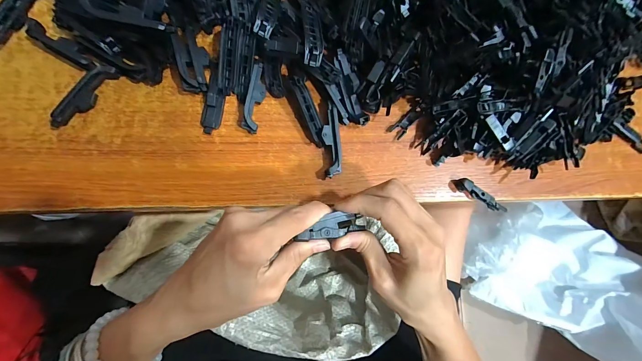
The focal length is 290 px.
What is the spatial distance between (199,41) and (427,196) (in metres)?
0.285

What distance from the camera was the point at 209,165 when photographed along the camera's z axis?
11.30 inches

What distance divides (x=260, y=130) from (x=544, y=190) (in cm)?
30.6

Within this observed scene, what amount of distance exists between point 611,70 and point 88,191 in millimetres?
548

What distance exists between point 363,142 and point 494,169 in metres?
0.145

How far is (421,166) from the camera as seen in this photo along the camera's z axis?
0.305m

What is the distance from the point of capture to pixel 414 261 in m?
0.192

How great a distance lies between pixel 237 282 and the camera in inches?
6.97

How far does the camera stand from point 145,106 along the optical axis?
0.952 ft

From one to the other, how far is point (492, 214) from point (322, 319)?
763 mm

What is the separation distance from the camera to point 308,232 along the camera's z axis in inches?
8.39

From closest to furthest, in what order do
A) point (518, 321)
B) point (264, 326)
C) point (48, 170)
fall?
point (48, 170) → point (264, 326) → point (518, 321)

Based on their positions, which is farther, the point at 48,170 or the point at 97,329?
the point at 48,170

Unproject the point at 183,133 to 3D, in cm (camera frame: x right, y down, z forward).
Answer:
(-13.6, -4.6, 28.9)

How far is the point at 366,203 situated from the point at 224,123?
0.173 m

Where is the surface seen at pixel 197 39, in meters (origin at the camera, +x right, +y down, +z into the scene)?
(-0.127, -0.145, 0.300)

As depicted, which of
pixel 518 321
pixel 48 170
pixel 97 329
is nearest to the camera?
pixel 97 329

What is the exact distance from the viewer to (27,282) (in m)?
0.527

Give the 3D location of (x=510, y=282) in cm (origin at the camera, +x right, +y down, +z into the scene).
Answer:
(51.3, 27.7, 79.0)

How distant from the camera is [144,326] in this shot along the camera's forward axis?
0.194m

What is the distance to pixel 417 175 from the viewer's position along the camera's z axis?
30.3 cm

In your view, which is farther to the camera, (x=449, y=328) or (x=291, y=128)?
(x=291, y=128)

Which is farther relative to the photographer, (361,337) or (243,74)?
(361,337)
